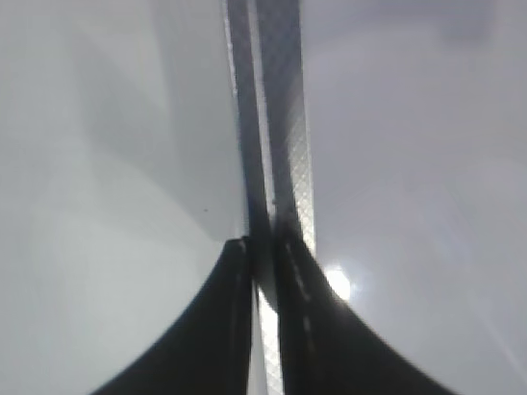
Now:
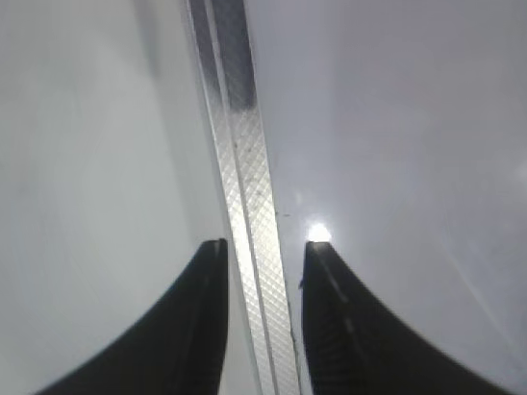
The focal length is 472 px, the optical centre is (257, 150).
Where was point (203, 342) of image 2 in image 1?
on the gripper
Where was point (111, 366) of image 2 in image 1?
on the gripper
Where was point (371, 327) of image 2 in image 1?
on the gripper
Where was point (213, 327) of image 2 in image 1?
on the gripper
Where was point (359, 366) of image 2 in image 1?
on the gripper
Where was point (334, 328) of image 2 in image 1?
on the gripper
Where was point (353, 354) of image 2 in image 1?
on the gripper
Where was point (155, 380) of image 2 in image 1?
on the gripper
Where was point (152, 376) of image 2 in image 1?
on the gripper
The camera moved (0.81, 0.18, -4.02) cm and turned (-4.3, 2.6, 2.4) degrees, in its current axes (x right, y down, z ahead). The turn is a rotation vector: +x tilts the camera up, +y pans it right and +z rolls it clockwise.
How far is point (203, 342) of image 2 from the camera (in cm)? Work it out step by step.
In image 1: it moves with the camera, so can't triangulate
Estimated depth ~ 7.8 cm
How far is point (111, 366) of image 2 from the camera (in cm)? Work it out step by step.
In image 1: it moves with the camera, so can't triangulate
Estimated depth ~ 6.7 cm
